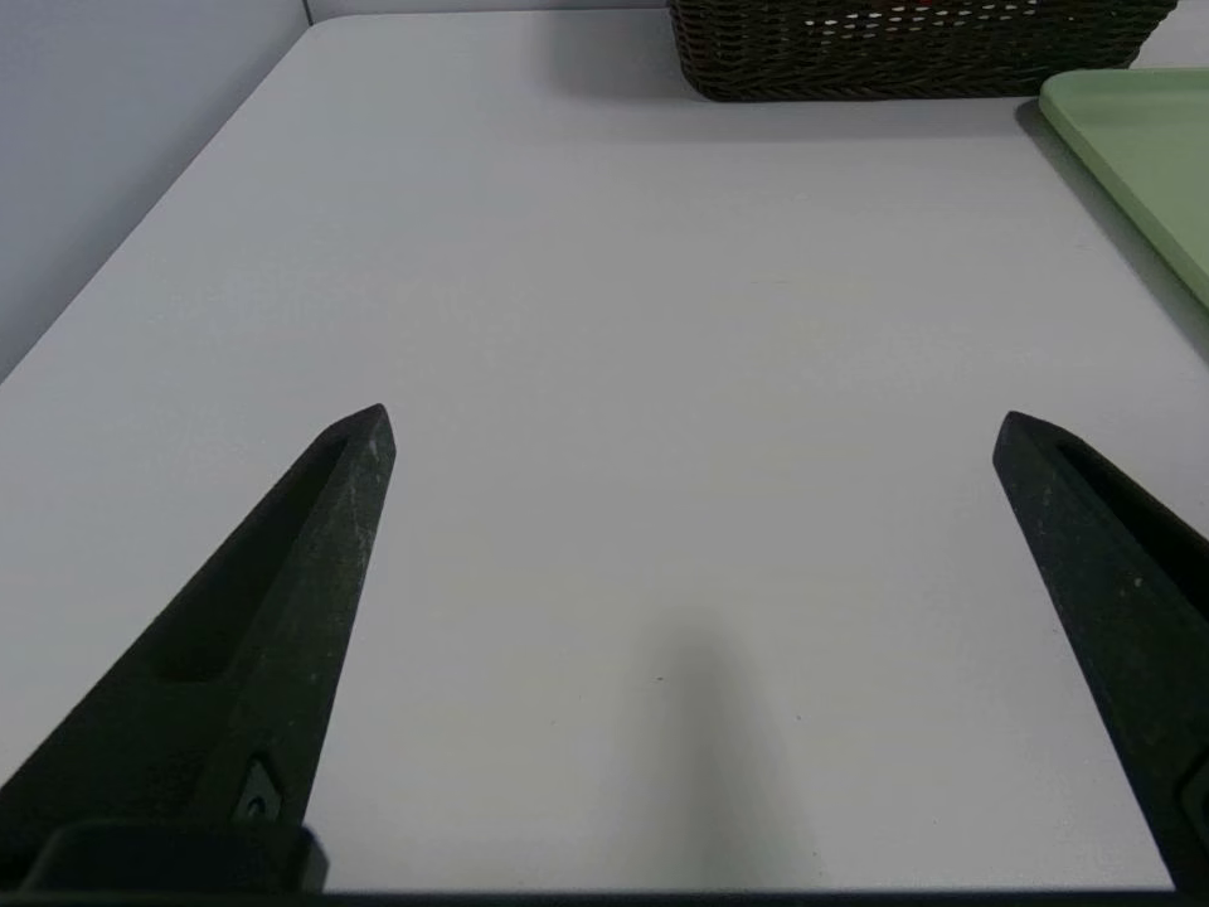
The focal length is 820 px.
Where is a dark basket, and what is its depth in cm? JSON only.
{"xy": [908, 58], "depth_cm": 41.4}
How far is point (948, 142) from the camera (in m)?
0.395
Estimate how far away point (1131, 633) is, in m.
0.089
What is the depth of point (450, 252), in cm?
33.2
